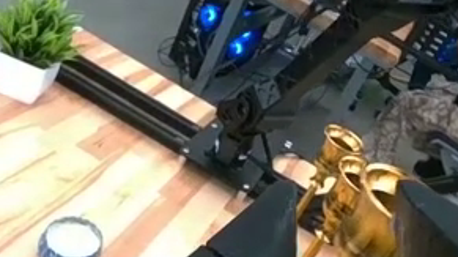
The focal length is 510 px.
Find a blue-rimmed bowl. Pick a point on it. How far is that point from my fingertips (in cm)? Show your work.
Where the fingertips would meet: at (349, 207), depth ≈ 11.0 cm
Blue-rimmed bowl: at (70, 246), depth ≈ 54.8 cm
Ahead = object depth - fingertip depth = 54.8 - 11.0 = 43.8 cm
Right of the fingertips ≈ -26.2 cm
Down from the fingertips ≈ 12.0 cm
Distance = sqrt(ahead^2 + right^2 + down^2) = sqrt(43.8^2 + (-26.2)^2 + 12.0^2) = 52.4 cm
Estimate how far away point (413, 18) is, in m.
0.58
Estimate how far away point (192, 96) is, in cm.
102.1
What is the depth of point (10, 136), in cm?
69.7
